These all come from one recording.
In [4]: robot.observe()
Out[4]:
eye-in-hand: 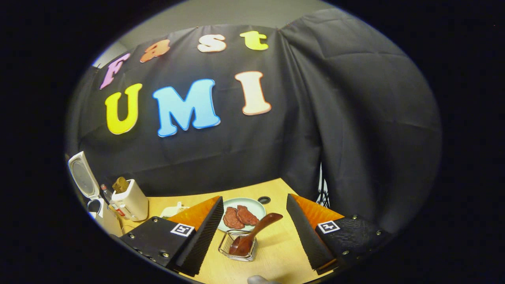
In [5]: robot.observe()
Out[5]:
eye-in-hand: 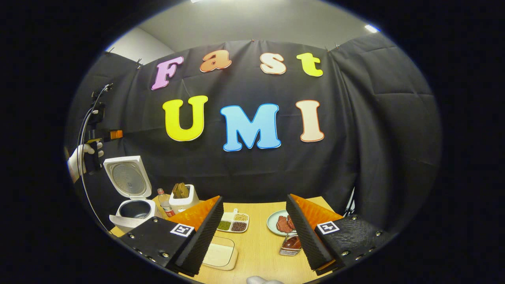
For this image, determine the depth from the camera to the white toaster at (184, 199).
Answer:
44.3 centimetres.
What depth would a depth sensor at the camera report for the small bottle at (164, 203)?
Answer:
41.7 centimetres.
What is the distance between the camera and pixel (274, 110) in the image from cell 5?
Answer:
72.5 centimetres.
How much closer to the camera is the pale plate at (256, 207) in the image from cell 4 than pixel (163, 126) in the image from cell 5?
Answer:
28.3 centimetres.
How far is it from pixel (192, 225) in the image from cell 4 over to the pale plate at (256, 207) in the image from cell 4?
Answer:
38.4 centimetres.
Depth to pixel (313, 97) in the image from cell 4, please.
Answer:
62.8 centimetres.
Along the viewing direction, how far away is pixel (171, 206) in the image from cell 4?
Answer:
42.1 centimetres.
